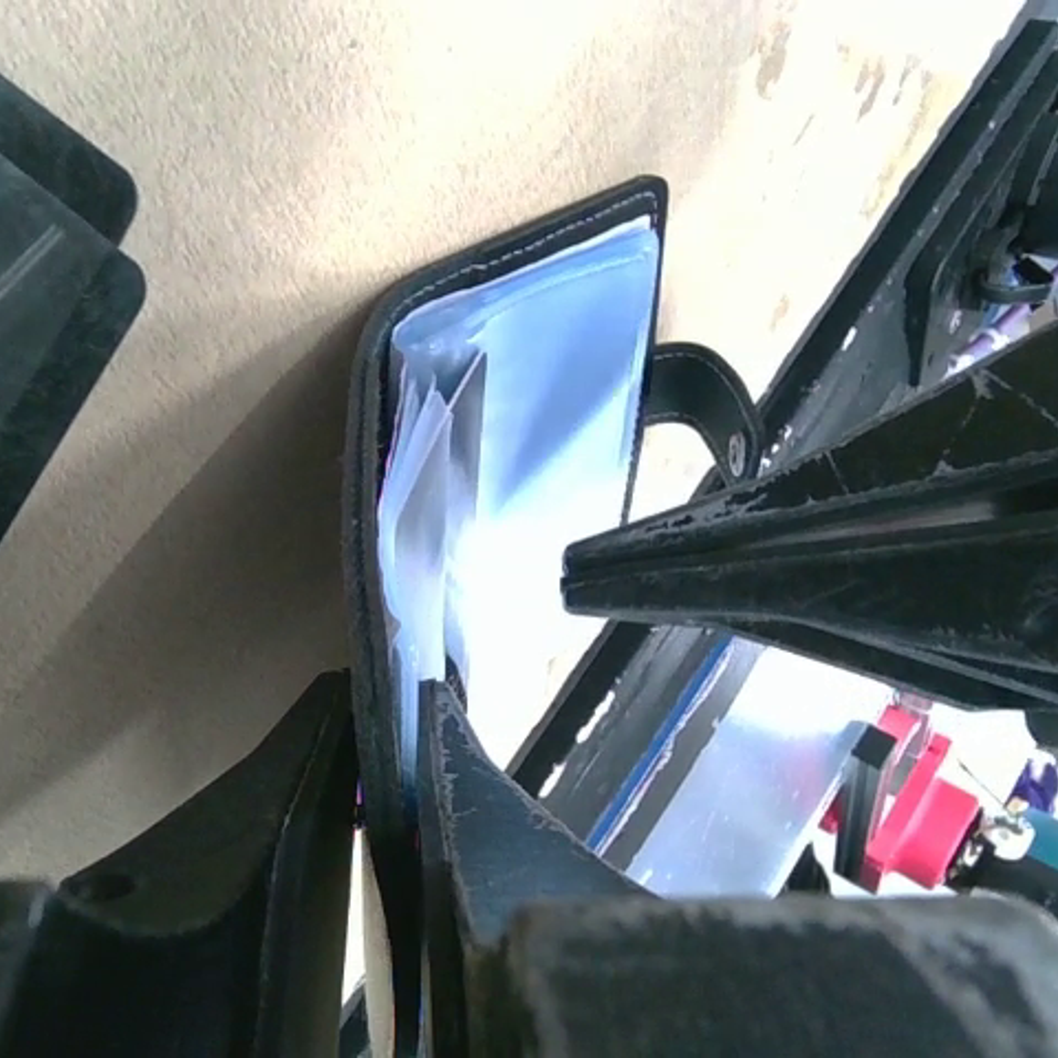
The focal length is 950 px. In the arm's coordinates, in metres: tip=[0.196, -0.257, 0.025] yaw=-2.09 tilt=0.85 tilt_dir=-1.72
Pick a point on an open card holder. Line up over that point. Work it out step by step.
Open card holder: at (521, 397)
Going straight down, the gripper lands at: (294, 633)
Gap right in the image: about 0.053 m
Gap up in the image: about 0.028 m
Image right, in the arm's axes = (cos(yaw), sin(yaw)) = (cos(-2.09), sin(-2.09)) = (-0.496, -0.868)
Image up, in the arm's axes = (-sin(yaw), cos(yaw)) = (0.868, -0.496)
Move = gap right * image right + gap up * image up = 0.053 * (-0.496, -0.868) + 0.028 * (0.868, -0.496) = (-0.002, -0.060) m
Goal = tip + move = (0.196, -0.257) + (-0.002, -0.060) = (0.194, -0.317) m
Length of the move = sqrt((-0.002)^2 + (-0.060)^2) = 0.060 m
Lined up already (within 0.02 m)? 0.060 >= 0.02, so no
